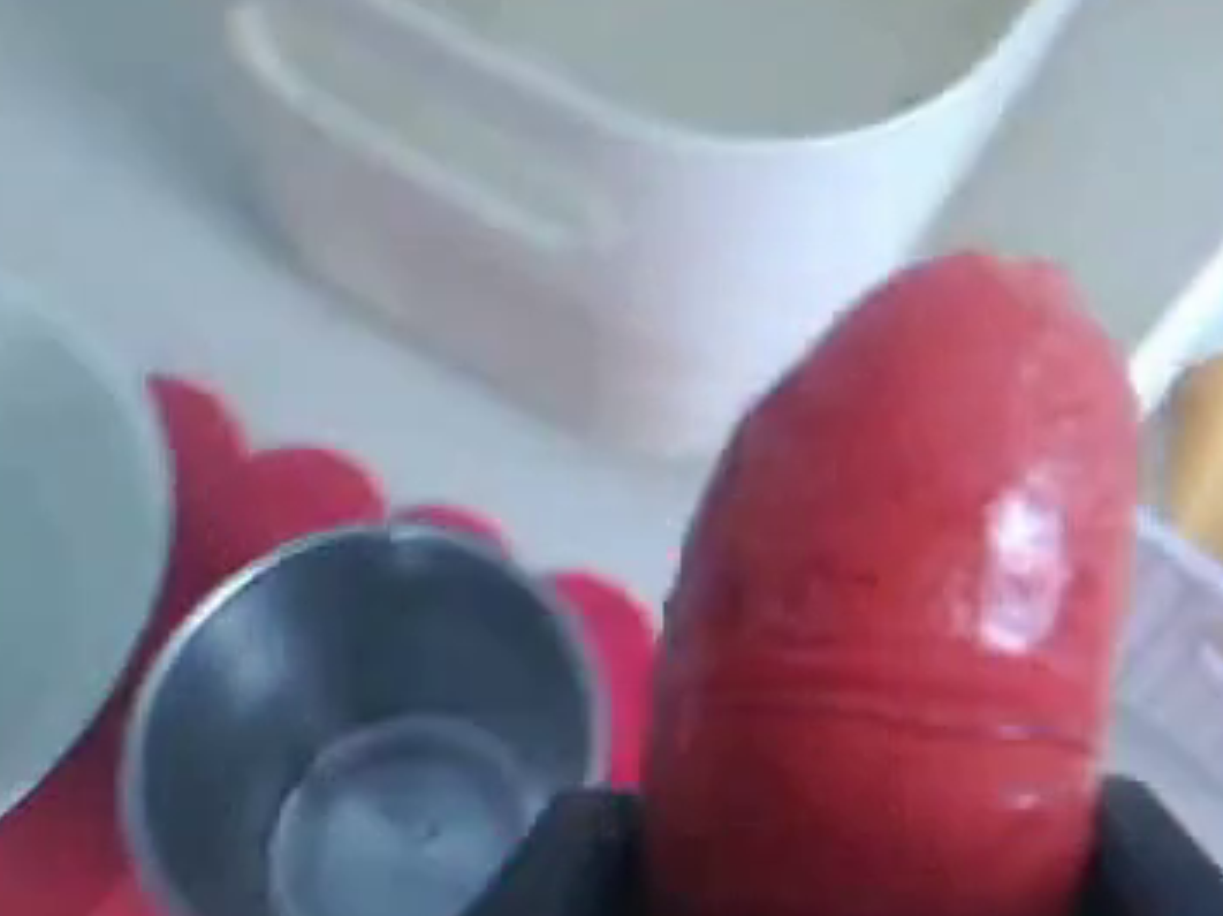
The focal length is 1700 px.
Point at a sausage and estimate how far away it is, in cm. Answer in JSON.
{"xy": [906, 565], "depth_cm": 9.6}
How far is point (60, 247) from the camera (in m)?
0.41
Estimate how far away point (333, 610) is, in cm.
31.9
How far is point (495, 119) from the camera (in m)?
0.29
